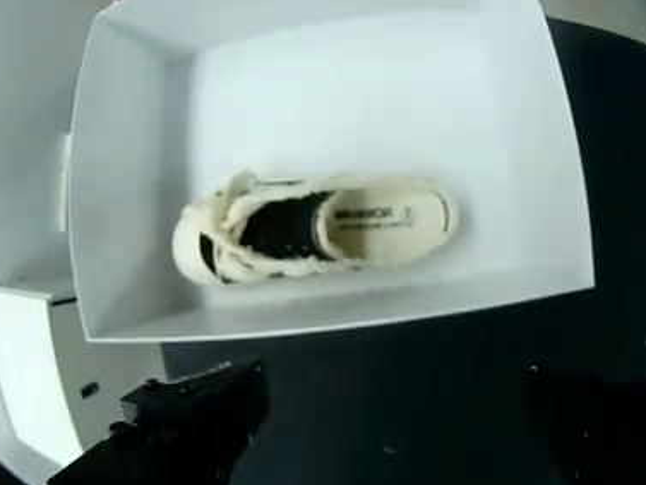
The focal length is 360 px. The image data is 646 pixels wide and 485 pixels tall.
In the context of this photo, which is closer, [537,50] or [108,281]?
[537,50]

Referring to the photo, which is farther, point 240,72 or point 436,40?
point 240,72

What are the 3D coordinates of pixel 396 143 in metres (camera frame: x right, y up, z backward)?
(0.068, 0.095, -0.332)

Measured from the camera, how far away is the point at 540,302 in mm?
312

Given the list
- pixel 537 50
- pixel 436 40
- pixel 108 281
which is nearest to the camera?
pixel 537 50

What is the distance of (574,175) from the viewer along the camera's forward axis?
18.2 centimetres

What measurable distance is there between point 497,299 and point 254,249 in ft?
0.624

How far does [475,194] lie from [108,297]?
351mm

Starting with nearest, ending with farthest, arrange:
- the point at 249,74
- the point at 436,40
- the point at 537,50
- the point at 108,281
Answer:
the point at 537,50
the point at 108,281
the point at 436,40
the point at 249,74

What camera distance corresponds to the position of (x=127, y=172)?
0.321 metres

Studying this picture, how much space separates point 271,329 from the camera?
0.736 feet

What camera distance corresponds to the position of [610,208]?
29.4 cm

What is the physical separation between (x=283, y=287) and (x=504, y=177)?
24.0cm

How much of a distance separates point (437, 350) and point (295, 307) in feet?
0.479

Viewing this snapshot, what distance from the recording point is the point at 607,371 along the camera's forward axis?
0.294 meters

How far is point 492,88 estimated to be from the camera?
0.312m

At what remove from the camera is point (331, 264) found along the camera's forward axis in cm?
25.9

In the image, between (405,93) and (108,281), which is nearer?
(108,281)

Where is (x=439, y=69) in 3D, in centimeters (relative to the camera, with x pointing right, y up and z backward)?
(11.1, 17.6, -32.2)

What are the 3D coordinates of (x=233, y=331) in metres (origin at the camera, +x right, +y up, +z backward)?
(-0.062, -0.060, -0.238)

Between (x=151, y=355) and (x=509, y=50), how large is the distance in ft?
4.414

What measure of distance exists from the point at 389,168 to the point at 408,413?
248 millimetres

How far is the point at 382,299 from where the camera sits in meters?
0.280
